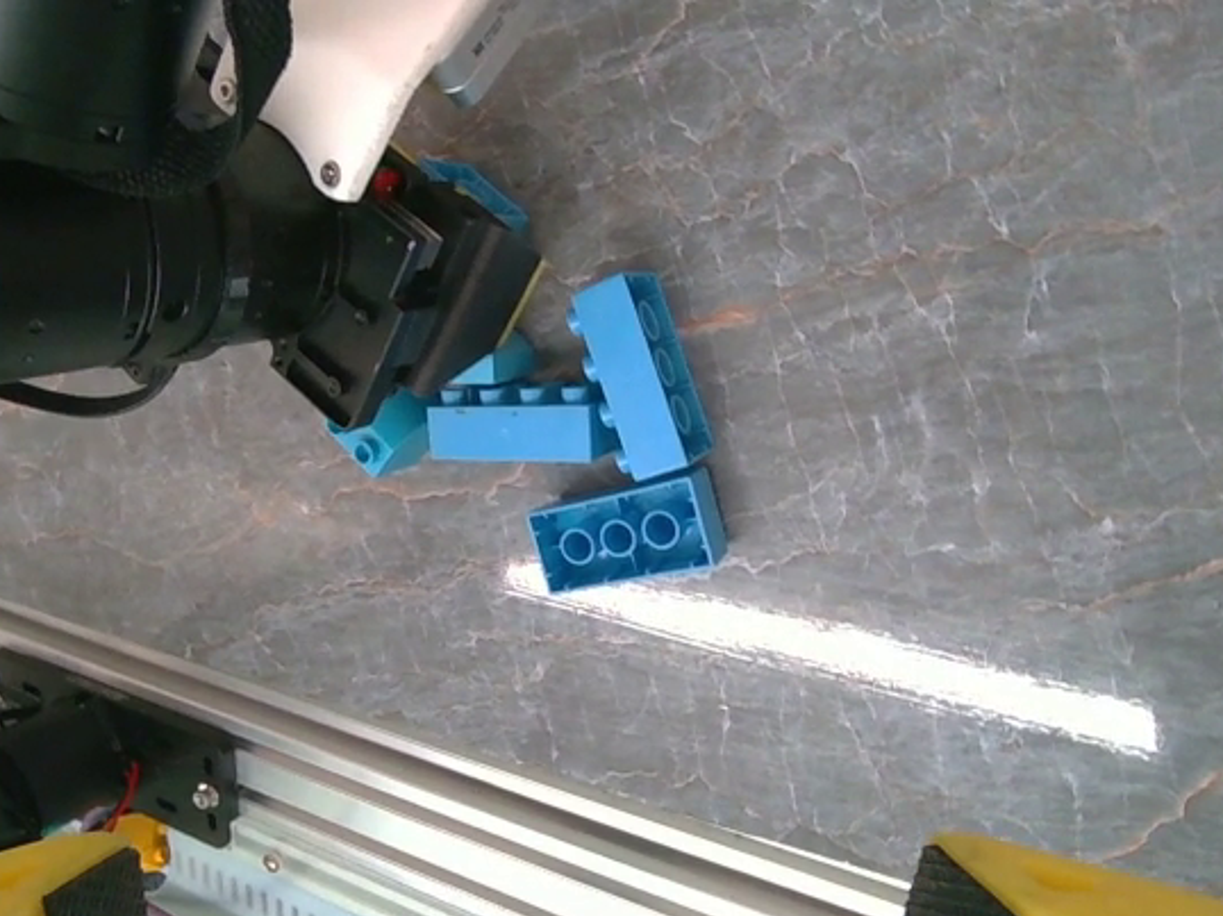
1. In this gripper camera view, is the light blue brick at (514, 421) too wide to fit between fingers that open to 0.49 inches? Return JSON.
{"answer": true}
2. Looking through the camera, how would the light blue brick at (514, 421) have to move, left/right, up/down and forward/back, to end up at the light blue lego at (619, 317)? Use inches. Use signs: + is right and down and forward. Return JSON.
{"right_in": 1.3, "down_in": -1.1, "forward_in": -1.1}
